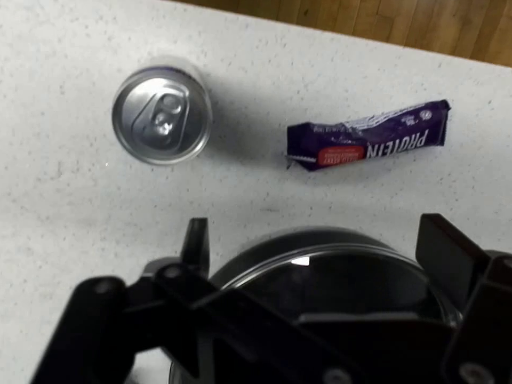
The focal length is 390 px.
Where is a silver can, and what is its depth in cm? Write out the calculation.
Location: (162, 115)
Edge pixels: (144, 66), (179, 161)
Apparent size = sqrt((179 - 144)^2 + (161 - 66)^2) = 101 px
Actual size: about 5.5 cm
Depth = focal length * actual size / apparent size = 390 * 5.5 / 101 = 21.2 cm
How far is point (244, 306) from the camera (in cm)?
9.1
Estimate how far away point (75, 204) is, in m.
0.332
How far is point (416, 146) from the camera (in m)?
0.334
